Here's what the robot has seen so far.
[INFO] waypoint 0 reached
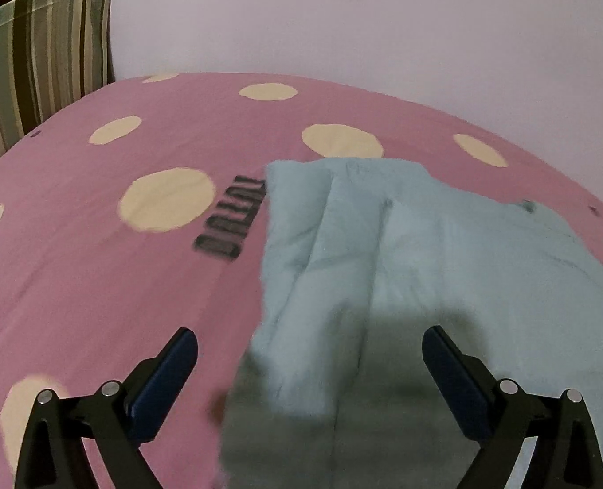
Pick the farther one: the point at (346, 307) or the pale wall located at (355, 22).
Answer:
The pale wall located at (355, 22).
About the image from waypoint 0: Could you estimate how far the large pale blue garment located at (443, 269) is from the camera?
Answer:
Approximately 205 millimeters.
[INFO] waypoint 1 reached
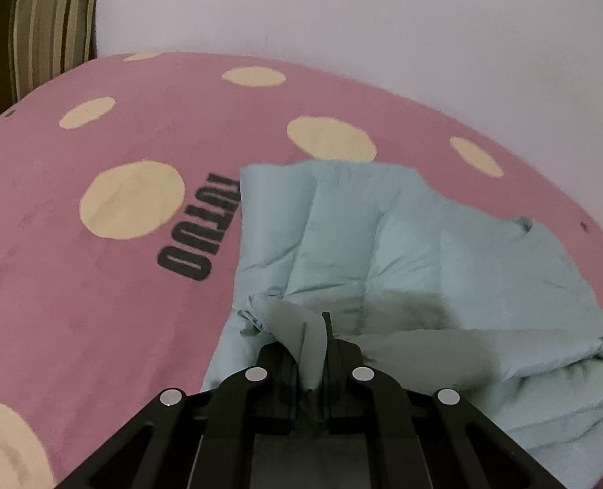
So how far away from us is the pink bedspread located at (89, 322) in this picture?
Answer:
Approximately 138 millimeters.
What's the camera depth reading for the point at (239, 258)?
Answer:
Approximately 189 millimeters.
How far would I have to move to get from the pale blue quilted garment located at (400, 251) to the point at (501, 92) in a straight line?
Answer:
Approximately 539 millimeters.
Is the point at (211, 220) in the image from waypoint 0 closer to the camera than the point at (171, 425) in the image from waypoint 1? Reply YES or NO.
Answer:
NO.
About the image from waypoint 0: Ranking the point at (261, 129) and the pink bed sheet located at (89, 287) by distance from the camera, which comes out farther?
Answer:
The point at (261, 129).
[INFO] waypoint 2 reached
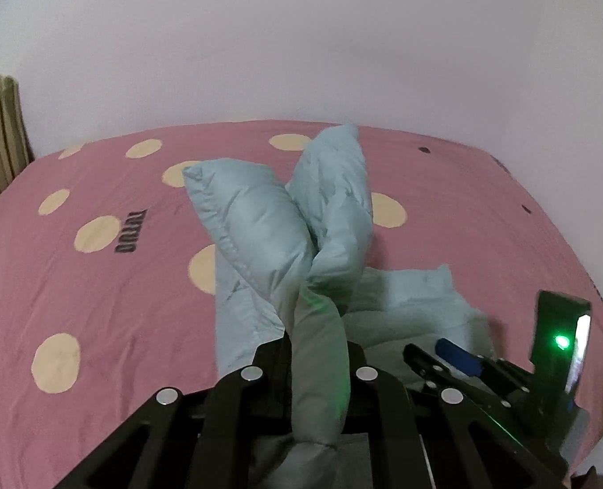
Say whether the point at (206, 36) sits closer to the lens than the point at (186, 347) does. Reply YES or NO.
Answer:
NO.
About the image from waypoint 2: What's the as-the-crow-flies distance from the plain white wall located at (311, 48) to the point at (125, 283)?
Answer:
Approximately 750 millimeters.
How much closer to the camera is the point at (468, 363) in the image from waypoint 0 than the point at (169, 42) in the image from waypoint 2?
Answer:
503 millimeters.
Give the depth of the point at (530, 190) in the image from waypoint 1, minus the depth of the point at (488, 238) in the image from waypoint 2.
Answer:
-109 millimeters.
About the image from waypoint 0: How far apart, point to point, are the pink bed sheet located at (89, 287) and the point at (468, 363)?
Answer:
Approximately 246 millimeters.
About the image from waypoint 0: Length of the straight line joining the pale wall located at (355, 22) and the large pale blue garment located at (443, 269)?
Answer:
Approximately 579 millimeters.
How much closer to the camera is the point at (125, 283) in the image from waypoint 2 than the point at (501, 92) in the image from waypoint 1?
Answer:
68 millimeters.
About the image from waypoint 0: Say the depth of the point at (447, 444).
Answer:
Approximately 109 millimeters.
